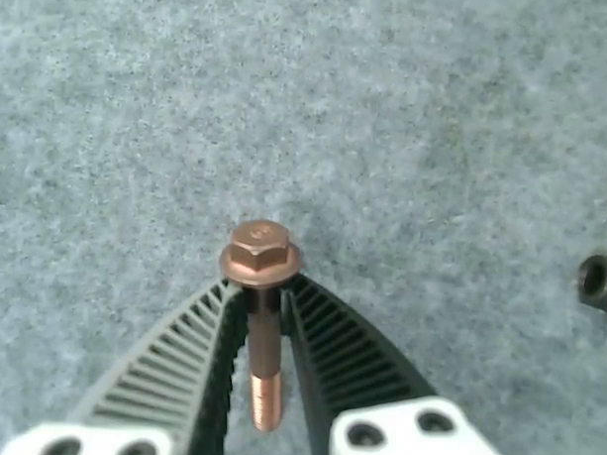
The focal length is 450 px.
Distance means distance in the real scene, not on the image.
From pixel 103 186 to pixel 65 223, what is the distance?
0.019m

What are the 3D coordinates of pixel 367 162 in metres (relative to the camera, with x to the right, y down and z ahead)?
(0.025, -0.025, 0.172)

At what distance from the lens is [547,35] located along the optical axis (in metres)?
0.184

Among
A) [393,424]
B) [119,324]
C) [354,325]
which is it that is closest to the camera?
[393,424]

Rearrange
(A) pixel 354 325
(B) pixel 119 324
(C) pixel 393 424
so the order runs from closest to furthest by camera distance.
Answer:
1. (C) pixel 393 424
2. (A) pixel 354 325
3. (B) pixel 119 324

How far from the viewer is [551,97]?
17.9 cm

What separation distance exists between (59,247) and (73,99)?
0.058m

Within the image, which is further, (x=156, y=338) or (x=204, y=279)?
(x=204, y=279)

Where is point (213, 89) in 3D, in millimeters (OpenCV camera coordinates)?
(-35, -54, 176)

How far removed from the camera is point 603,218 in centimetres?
17.0

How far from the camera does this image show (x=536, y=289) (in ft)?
0.540

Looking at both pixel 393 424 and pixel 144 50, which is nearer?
pixel 393 424

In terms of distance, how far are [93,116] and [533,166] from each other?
17.1 centimetres

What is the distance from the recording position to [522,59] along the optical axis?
0.598 feet

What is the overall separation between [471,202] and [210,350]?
0.385ft

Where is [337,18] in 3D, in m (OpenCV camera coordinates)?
(0.014, -0.086, 0.184)

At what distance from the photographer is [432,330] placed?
0.160 m

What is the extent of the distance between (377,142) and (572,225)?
0.080m

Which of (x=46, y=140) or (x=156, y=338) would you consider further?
(x=46, y=140)

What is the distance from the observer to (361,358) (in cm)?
9.5

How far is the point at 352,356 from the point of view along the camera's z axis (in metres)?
0.098

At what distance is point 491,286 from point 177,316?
115mm

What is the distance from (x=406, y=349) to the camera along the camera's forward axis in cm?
15.8
